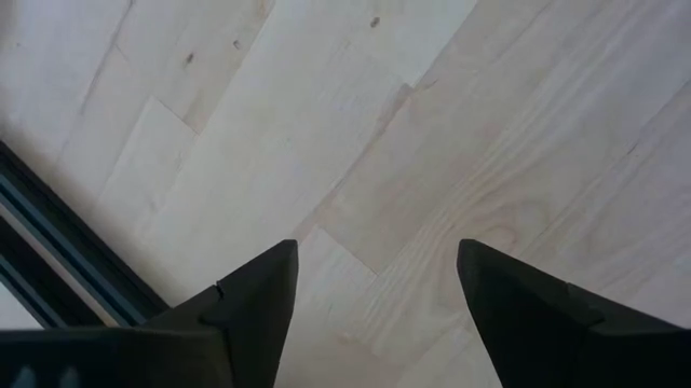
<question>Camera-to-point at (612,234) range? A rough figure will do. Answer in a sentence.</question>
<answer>Its depth is about 16 cm.</answer>
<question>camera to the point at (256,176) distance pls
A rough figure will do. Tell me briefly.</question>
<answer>Somewhere near 21 cm.</answer>
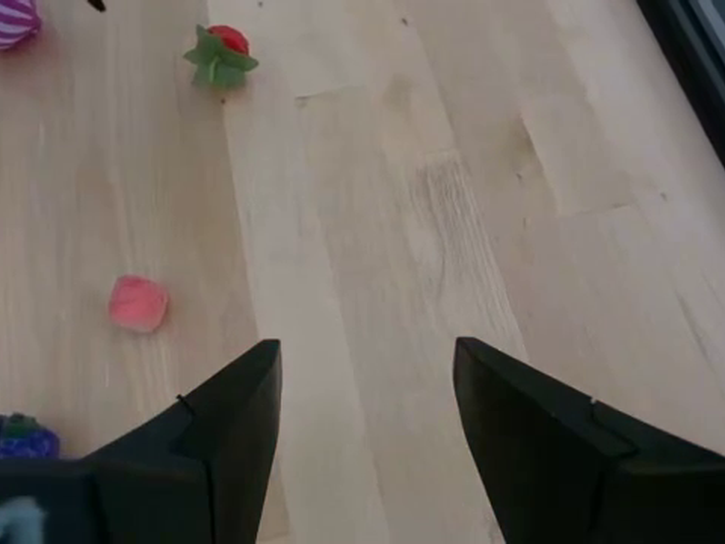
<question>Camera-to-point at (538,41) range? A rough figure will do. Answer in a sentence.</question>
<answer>Its depth is about 35 cm.</answer>
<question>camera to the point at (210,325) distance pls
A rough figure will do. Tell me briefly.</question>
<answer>Somewhere near 26 cm.</answer>
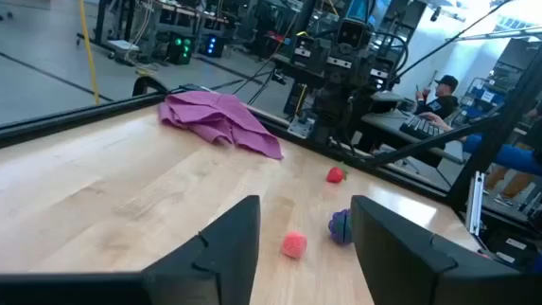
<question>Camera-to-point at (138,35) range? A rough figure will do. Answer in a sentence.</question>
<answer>Its depth is about 376 cm.</answer>
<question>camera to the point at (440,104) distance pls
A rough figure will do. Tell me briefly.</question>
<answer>Somewhere near 290 cm.</answer>
